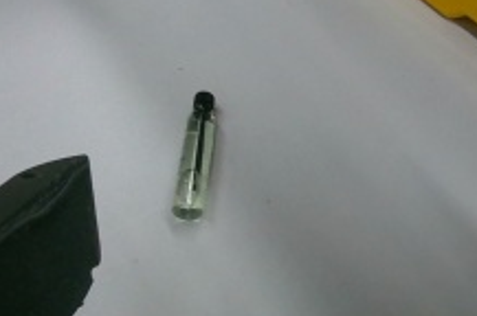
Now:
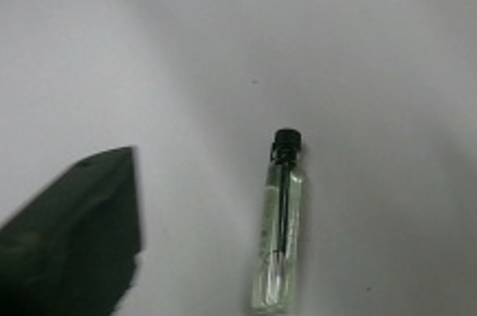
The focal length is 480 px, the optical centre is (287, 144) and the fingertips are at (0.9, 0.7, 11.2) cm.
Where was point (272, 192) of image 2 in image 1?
[191, 135]
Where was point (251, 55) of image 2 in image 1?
[179, 52]
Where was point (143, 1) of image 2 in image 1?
[94, 19]
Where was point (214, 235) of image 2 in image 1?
[144, 171]
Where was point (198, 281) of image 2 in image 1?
[130, 201]
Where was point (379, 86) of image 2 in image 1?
[280, 68]
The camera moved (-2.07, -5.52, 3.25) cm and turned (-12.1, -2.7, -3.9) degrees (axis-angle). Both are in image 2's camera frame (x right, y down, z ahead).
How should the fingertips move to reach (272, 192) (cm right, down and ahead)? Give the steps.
Match in image 1: (191, 135)
Lens distortion: small
Without the rotation = (191, 135) rotated by (12.1, 2.7, 3.9) degrees = (216, 26)
Disparity in y = 26 - 192 = -166 px
Pixels from centre = 26 - 144 = -118 px
Depth = (focal length × move down - pixels from centre × move ahead) / disparity = (480 × (-5.52) - (-118) × 3.25) / (-166) = (-2649.6 - (-383.5)) / (-166) = -2266.1 / (-166) = 13.7 cm
Right of the camera = (x - centre x) × depth / focal length = (272 - 287) × 13.7 / 480 = -0.4 cm
Down from the camera = (y - centre y) × depth / focal length = (192 - 144) × 13.7 / 480 = 1.4 cm
Offset = (right, down, depth) - fingertips = (-0.4, 1.4, 13.7) - (0.9, 0.7, 11.2) = (-1.3, 0.7, 2.5) cm
Would closing now pinch that exact spot? no
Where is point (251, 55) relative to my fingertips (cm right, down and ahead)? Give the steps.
Match in image 1: (179, 52)
Lens distortion: small
Without the rotation = (179, 52) rotated by (12.1, 2.7, 3.9) degrees = (207, -65)
Disparity in y = -65 - 55 = -120 px
Pixels from centre = -65 - 144 = -209 px
Depth = (focal length × move down - pixels from centre × move ahead) / disparity = (480 × (-5.52) - (-209) × 3.25) / (-120) = (-2649.6 - (-679.25)) / (-120) = -1970.35 / (-120) = 16.4 cm
Right of the camera = (x - centre x) × depth / focal length = (251 - 287) × 16.4 / 480 = -1.2 cm
Down from the camera = (y - centre y) × depth / focal length = (55 - 144) × 16.4 / 480 = -3.0 cm
Offset = (right, down, depth) - fingertips = (-1.2, -3.0, 16.4) - (0.9, 0.7, 11.2) = (-2.1, -3.7, 5.2) cm
Would closing now pinch that exact spot? no
